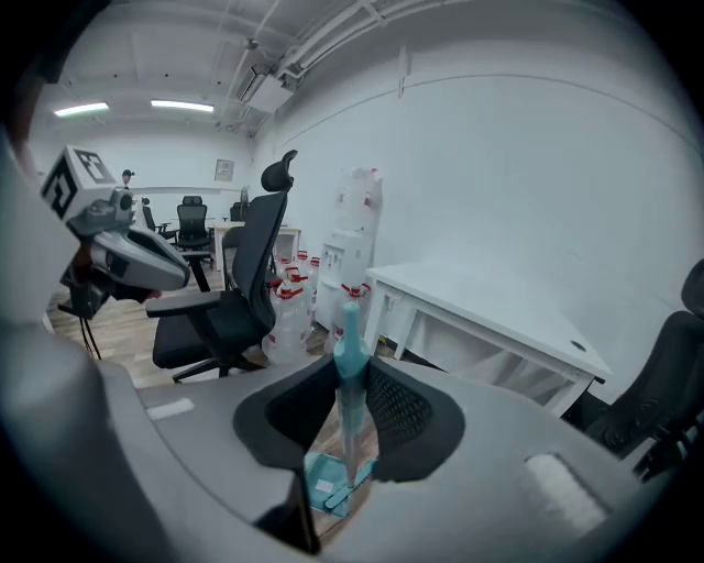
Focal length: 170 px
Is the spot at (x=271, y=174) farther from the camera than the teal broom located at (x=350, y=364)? Yes.
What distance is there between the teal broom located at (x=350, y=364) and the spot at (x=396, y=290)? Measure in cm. I get 49.6cm.
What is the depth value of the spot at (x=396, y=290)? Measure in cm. I'd say 56.9cm.
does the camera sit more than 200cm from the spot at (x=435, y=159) No.
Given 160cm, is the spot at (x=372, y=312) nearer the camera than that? Yes.
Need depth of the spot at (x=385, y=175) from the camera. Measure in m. About 1.118m.
